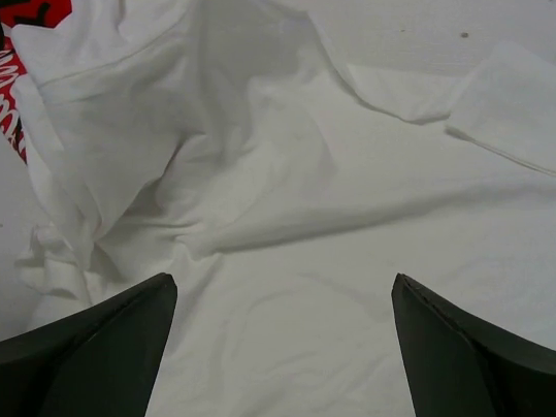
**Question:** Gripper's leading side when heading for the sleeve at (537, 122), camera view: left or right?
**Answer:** Right.

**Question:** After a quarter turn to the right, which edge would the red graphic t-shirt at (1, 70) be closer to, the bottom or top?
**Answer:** Top.

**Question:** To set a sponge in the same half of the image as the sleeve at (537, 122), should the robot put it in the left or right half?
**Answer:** Right.

